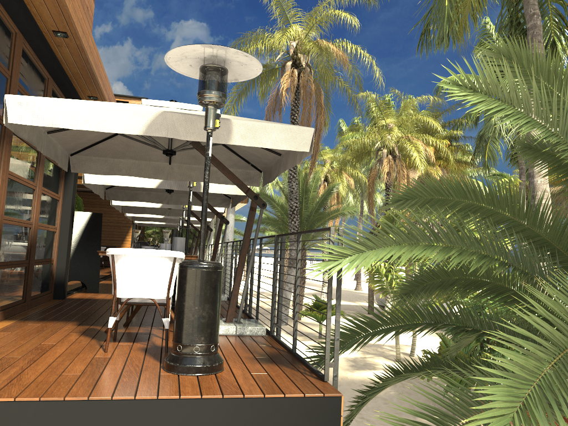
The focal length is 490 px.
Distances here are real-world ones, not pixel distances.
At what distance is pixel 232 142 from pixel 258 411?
6.83ft

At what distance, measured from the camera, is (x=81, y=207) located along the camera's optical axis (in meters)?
15.4

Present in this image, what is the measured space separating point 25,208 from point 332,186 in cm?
1596

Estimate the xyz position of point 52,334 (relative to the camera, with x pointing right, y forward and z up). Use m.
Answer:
(-2.04, 4.34, -1.15)

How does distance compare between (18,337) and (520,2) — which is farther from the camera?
(520,2)

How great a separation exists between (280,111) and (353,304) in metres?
14.3

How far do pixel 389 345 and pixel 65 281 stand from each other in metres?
10.6

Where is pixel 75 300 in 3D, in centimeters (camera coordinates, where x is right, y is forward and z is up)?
(-298, 703, -139)

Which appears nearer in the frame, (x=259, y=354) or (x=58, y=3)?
(x=259, y=354)

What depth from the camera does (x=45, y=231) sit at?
21.2 ft

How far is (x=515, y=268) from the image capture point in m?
3.11

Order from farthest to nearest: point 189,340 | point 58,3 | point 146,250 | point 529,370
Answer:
point 58,3, point 146,250, point 189,340, point 529,370

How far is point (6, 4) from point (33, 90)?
1.35 m

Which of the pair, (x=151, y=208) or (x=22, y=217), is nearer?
(x=22, y=217)

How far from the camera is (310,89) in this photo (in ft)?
59.3

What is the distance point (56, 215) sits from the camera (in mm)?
7023

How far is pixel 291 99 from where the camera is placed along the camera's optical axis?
58.7 feet

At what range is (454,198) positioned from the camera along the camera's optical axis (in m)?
4.26

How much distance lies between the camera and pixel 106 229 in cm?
1993

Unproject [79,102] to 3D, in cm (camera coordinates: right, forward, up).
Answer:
(-156, 376, 77)

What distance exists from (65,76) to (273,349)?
14.7 feet

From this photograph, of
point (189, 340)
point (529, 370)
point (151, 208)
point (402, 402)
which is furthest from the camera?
point (151, 208)

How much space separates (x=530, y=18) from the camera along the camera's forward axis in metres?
10.7
